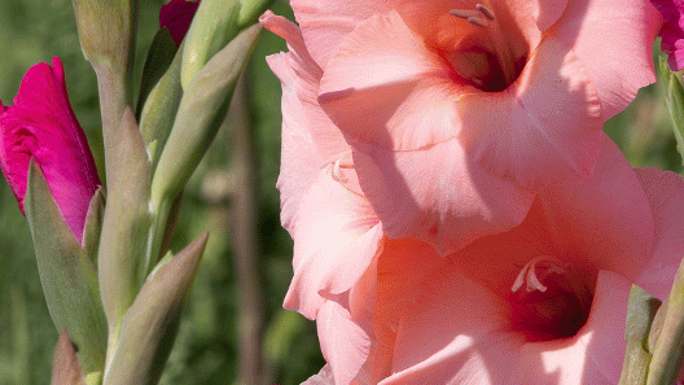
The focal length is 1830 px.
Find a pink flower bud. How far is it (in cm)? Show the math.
Position in the image: (43, 141)
Endpoints: (20, 82), (83, 236)
Span in pixels = √((83 - 20)² + (236 - 82)²) = 166 px
Real span ≈ 4.4 cm
Depth = focal length × real span / span in pixels = 1830 × 4.4 / 166 = 48.5 cm
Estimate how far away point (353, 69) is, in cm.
42.1
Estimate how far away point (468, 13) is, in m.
0.452
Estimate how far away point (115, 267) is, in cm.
45.0
